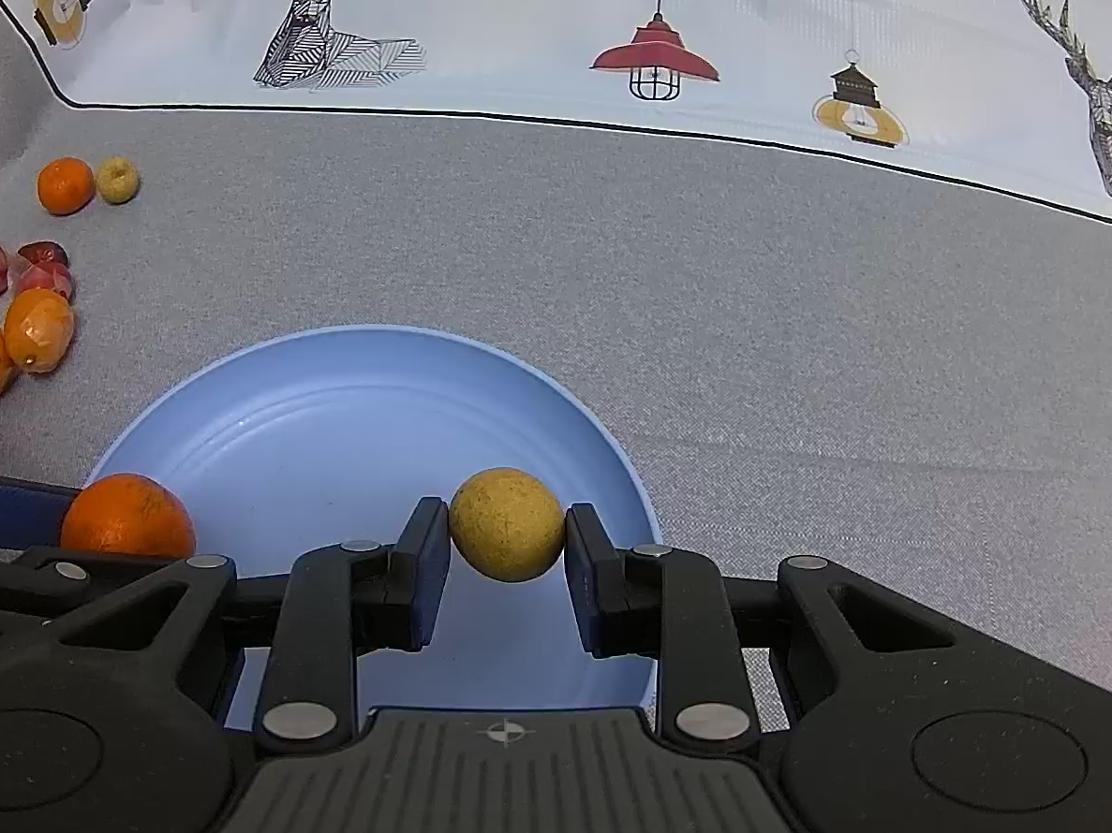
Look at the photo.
Q1. Estimate the camera's range to the round yellow fruit at pixel (506,522).
[1] 33 millimetres [2] 135 millimetres [3] 273 millimetres [4] 66 millimetres
A1. 2

Q2. To grasp the round yellow fruit at pixel (506,522), what opening width is needed?
[1] 24 millimetres [2] 70 millimetres [3] 14 millimetres [4] 41 millimetres
A2. 1

Q3. Could you check which is nearer to the camera, the orange at pixel (121,514) or the blue plate?
[1] the orange [2] the blue plate
A3. 1

